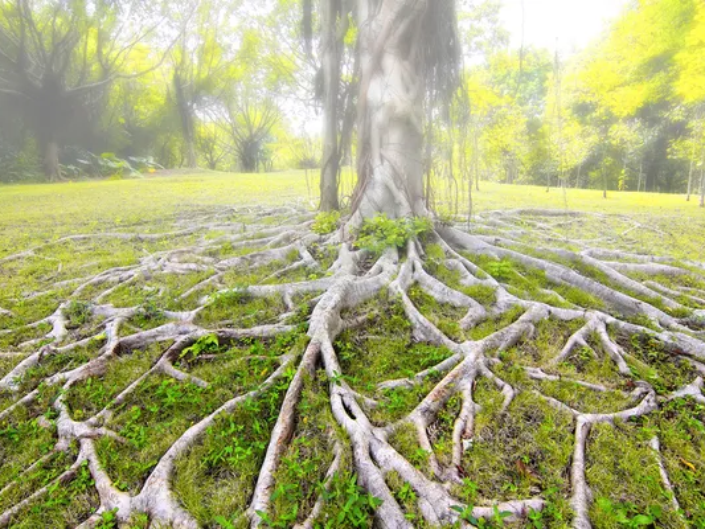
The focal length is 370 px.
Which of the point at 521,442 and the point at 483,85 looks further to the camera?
the point at 483,85

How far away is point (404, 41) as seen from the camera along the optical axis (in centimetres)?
539

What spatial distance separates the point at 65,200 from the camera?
12.8m

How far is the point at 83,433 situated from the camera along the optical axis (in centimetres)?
223

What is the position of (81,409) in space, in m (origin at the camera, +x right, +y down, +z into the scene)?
(-1.84, 0.98, 2.50)

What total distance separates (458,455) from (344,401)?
73 cm

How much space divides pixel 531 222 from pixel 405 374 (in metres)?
6.53

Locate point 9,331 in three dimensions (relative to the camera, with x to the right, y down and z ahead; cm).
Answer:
(-320, 62, 342)

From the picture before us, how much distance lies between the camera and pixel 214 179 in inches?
819

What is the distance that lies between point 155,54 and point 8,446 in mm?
31408

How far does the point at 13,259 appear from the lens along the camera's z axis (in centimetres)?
562

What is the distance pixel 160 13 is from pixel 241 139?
12.9 m

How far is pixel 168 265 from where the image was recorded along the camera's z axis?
487cm

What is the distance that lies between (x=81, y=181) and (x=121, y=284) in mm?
21236

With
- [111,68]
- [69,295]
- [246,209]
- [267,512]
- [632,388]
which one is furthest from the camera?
[111,68]

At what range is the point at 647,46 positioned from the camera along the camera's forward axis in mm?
15900

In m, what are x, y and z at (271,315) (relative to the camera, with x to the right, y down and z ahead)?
(-0.77, 0.49, 3.56)

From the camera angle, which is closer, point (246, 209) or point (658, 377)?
point (658, 377)

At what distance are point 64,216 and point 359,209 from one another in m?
8.83

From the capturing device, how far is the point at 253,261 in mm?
4967

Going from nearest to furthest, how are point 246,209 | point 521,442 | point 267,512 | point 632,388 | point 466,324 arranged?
point 267,512, point 521,442, point 632,388, point 466,324, point 246,209

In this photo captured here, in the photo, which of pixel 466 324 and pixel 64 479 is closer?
pixel 64 479

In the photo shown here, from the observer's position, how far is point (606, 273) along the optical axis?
4409 mm
